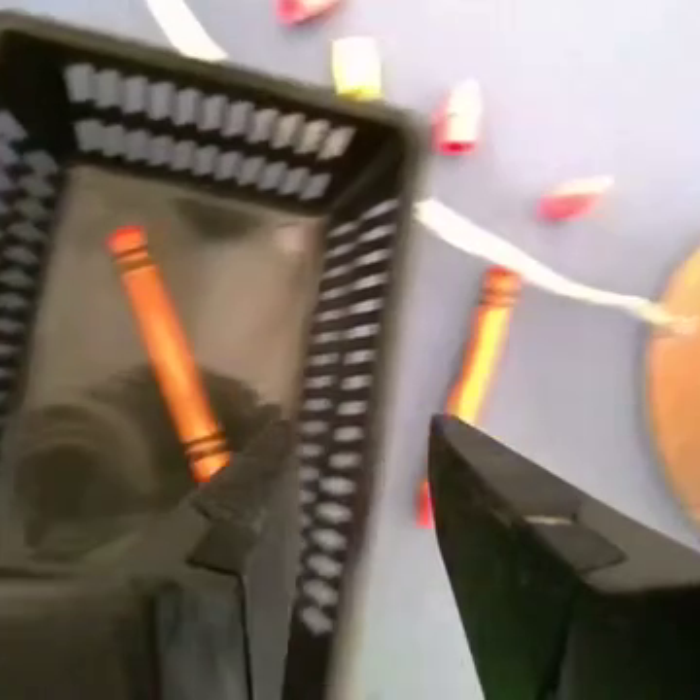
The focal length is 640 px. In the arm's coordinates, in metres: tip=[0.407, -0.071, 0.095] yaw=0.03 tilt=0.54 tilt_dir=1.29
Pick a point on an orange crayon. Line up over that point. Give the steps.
Orange crayon: pixel (197, 426)
Going straight down, the gripper lands at: (277, 450)
Offset right in the picture ≈ -0.026 m
Offset up in the picture ≈ 0.008 m
Picture right, in the arm's axes = (cos(yaw), sin(yaw)) = (cos(0.03), sin(0.03)) = (1.000, 0.030)
Picture up, in the arm's axes = (-sin(yaw), cos(yaw)) = (-0.030, 1.000)
Move = offset right × picture right + offset up × picture up = -0.026 × (1.000, 0.030) + 0.008 × (-0.030, 1.000) = (-0.026, 0.007) m
Goal = tip + move = (0.407, -0.071) + (-0.026, 0.007) = (0.381, -0.064) m
Length of the move = √((-0.026)² + 0.007²) = 0.027 m
Lined up to begin with (within 0.02 m)? 0.027 ≥ 0.02, so no
